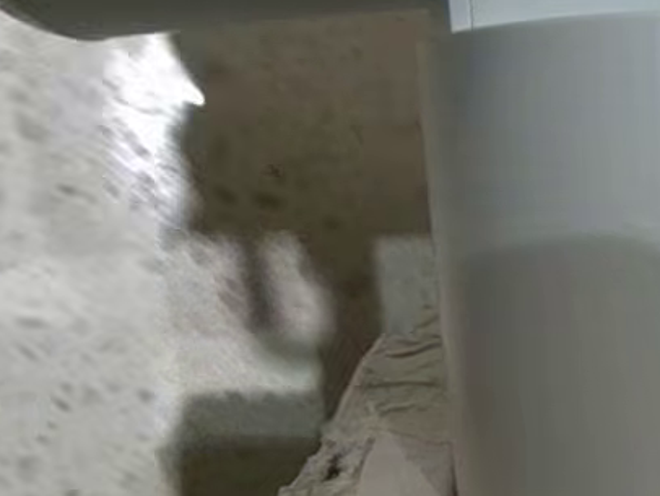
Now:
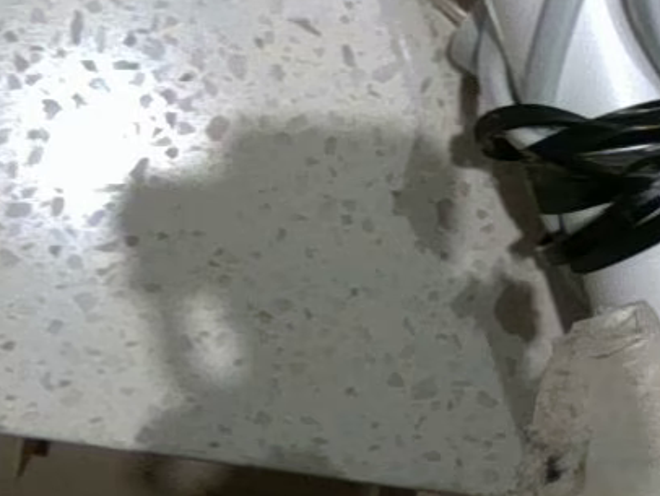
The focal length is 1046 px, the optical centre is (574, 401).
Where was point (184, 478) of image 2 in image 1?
hidden
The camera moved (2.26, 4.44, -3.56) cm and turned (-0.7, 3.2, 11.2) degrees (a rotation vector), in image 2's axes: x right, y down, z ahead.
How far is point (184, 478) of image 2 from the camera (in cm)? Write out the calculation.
In image 1: hidden, so can't triangulate
Estimated depth ~ 79.1 cm
